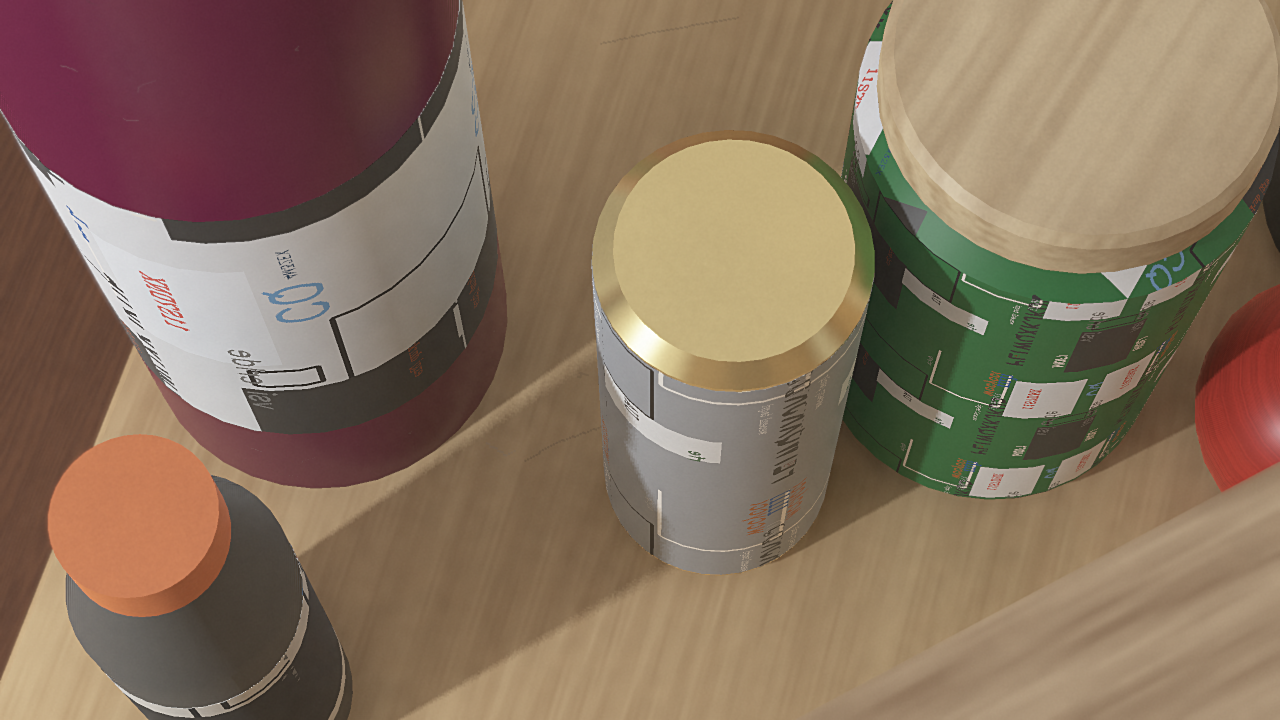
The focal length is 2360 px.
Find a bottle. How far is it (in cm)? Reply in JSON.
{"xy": [191, 590], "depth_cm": 41.7}
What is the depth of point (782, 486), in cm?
49.6
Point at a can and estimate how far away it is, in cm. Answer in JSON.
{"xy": [726, 344], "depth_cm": 43.1}
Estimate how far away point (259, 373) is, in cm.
48.9
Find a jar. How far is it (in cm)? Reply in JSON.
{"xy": [1045, 221], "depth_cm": 42.4}
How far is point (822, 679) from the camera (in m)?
0.545
